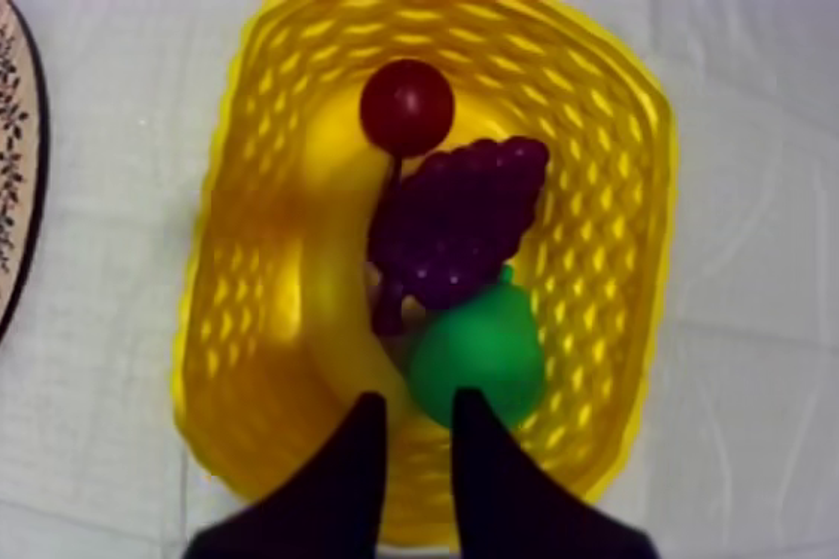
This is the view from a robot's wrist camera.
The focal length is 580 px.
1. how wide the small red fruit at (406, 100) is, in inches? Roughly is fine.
2
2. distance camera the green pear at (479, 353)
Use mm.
256
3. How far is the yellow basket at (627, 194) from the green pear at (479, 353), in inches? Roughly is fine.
4
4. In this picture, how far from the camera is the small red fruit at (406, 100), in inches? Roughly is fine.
10
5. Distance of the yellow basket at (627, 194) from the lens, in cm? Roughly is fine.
25
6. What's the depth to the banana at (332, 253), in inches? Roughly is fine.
11
